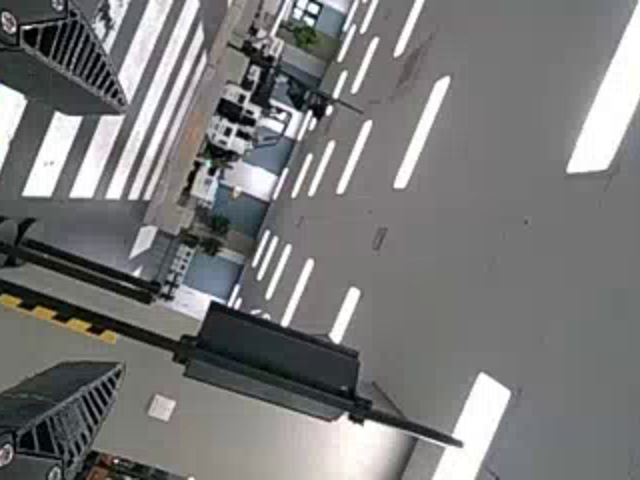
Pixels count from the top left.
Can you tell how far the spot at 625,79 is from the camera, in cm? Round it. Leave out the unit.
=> 229
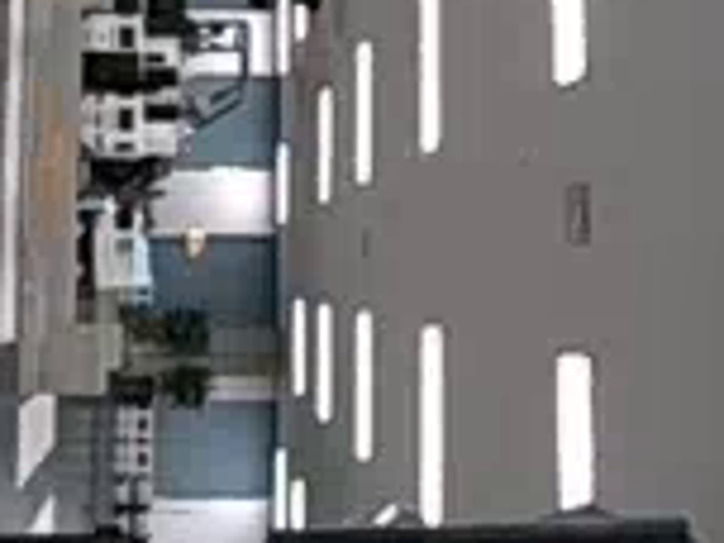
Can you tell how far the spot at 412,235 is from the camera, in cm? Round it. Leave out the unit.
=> 709
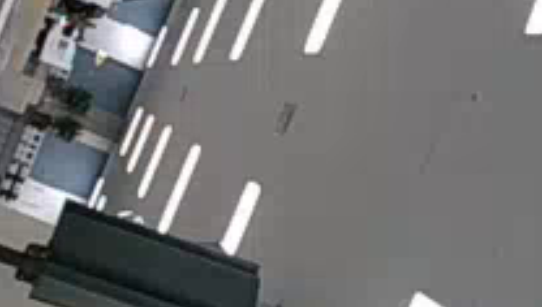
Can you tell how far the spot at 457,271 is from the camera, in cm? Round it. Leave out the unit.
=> 238
